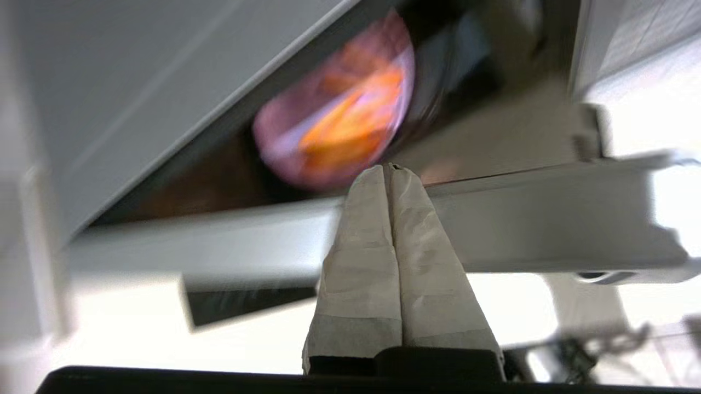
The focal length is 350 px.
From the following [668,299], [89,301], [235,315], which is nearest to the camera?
[668,299]

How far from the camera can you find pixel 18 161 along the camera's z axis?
0.795 m

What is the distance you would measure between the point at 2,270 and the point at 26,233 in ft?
0.325

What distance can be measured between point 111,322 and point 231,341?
1.253 ft

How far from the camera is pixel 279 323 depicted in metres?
0.521

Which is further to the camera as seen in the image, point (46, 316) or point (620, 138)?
point (46, 316)

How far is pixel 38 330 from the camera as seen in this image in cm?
81.9

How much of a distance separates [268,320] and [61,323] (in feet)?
2.205

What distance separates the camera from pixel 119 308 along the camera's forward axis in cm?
74.3

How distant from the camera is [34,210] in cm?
89.4

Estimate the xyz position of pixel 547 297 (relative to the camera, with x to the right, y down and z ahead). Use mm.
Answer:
(192, 99, 345)

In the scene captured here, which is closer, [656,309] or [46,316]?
[656,309]

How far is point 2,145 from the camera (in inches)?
28.57

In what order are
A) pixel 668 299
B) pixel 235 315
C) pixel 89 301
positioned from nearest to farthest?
1. pixel 668 299
2. pixel 235 315
3. pixel 89 301

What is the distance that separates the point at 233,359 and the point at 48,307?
600 mm

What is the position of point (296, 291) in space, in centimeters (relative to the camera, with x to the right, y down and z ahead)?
(-7.9, 13.3, 49.9)

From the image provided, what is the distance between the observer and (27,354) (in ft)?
2.594

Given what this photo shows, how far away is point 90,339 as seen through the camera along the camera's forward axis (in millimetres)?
814

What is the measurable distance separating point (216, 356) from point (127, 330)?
0.899 feet

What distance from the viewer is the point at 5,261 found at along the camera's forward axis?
0.824 meters

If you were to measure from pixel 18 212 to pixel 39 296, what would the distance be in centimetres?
22.5

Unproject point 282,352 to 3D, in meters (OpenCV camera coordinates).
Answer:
(-0.105, 0.231, 0.523)

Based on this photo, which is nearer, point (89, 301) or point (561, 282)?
point (561, 282)
